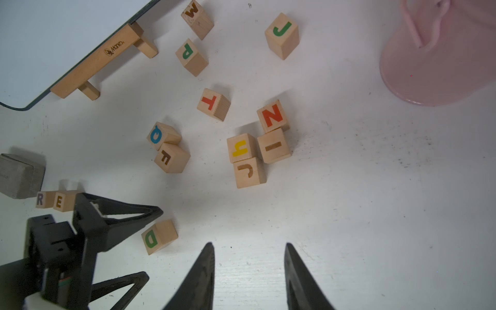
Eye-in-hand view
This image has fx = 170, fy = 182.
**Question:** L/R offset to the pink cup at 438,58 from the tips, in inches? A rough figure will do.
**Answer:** right: 7 inches

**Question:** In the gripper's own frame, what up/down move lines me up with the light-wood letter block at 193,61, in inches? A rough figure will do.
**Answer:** up: 3 inches

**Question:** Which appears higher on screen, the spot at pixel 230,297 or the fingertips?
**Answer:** the fingertips

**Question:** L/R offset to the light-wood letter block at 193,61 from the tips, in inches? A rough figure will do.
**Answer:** left: 3 inches

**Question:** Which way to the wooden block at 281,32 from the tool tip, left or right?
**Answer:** right

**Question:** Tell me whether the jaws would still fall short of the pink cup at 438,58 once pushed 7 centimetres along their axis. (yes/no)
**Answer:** yes

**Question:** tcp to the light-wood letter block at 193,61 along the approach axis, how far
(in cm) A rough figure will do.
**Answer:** 22 centimetres

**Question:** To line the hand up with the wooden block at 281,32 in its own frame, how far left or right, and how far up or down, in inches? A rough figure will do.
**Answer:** right: 1 inch, up: 5 inches

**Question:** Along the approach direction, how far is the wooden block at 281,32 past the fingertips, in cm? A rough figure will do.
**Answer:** 18 centimetres

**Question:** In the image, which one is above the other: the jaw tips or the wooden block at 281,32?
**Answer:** the wooden block at 281,32

